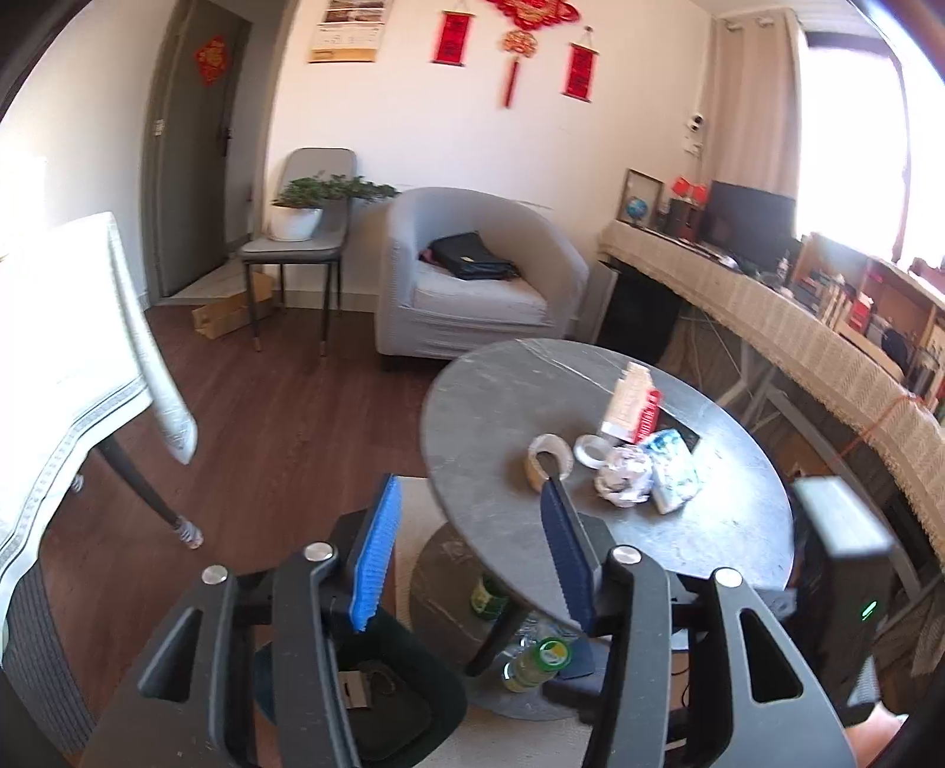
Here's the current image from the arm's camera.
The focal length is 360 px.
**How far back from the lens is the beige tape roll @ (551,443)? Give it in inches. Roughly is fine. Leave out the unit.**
13

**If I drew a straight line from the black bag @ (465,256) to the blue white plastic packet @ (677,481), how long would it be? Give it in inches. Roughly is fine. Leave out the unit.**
50

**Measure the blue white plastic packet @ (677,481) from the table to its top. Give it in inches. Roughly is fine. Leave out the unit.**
2

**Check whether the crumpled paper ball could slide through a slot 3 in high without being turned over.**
yes

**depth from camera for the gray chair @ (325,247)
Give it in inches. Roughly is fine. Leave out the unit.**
47

